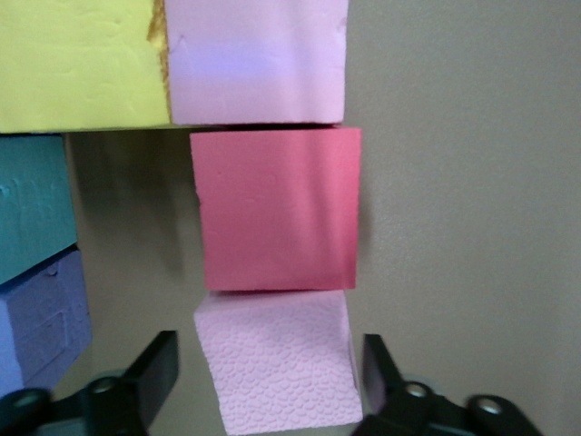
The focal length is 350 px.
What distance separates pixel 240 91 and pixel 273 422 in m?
0.129

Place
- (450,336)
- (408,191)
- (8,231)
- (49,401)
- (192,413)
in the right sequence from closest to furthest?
(49,401)
(8,231)
(408,191)
(450,336)
(192,413)

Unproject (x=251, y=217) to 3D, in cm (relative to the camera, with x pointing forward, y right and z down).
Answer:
(12.7, -1.5, -0.2)

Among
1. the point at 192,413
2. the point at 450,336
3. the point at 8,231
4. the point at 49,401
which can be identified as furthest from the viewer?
the point at 192,413

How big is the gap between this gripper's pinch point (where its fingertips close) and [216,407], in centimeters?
8.7

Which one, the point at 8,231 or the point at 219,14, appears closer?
the point at 219,14

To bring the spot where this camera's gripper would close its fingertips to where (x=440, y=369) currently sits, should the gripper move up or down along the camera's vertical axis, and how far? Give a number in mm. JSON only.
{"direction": "down", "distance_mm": 24}

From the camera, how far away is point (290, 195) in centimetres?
12.4

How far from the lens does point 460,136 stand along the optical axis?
17.1 centimetres

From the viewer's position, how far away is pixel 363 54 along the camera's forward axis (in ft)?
0.538

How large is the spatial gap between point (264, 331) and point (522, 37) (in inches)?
6.79

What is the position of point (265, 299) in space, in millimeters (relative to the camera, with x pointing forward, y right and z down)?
(135, -11, 30)

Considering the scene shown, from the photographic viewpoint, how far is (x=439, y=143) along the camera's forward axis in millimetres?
173

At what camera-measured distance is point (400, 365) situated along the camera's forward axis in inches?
8.11

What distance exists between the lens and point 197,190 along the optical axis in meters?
0.125

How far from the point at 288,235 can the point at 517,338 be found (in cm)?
15.9

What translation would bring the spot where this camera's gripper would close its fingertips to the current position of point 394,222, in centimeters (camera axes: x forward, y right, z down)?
(2.0, 6.3, -6.2)

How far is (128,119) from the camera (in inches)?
4.76

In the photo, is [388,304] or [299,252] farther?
[388,304]

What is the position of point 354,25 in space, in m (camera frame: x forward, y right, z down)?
(0.161, 0.028, -0.090)

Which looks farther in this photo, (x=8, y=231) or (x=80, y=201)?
(x=80, y=201)

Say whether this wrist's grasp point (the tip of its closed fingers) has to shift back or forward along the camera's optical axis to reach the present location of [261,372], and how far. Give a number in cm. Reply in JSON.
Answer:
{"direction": "back", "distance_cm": 2.6}

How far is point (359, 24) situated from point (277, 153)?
3.41 inches

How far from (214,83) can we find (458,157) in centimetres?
12.3

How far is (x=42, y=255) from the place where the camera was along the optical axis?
0.166 m

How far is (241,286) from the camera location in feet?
0.439

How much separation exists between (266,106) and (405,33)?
8.9cm
